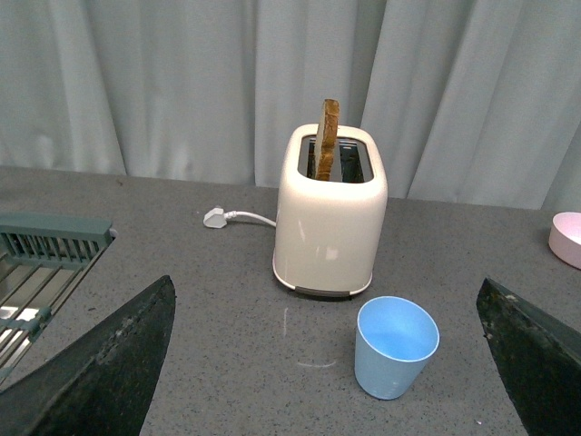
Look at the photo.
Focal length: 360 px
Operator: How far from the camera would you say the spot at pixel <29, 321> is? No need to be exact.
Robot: 457 mm
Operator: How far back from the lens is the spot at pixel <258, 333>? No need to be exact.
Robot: 430 mm
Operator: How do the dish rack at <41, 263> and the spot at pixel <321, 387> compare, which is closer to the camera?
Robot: the spot at pixel <321, 387>
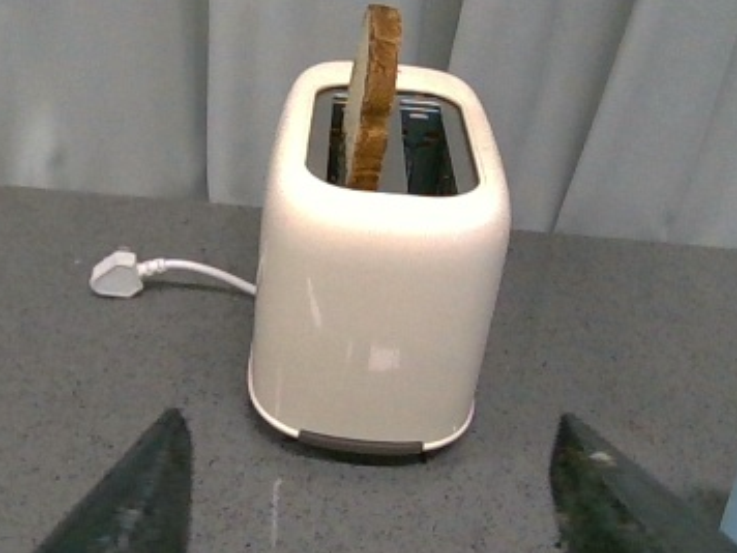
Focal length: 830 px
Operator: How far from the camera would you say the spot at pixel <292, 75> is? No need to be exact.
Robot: 666 mm
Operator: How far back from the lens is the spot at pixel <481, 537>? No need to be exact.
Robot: 447 mm
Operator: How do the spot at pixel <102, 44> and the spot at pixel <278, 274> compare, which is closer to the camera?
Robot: the spot at pixel <278, 274>
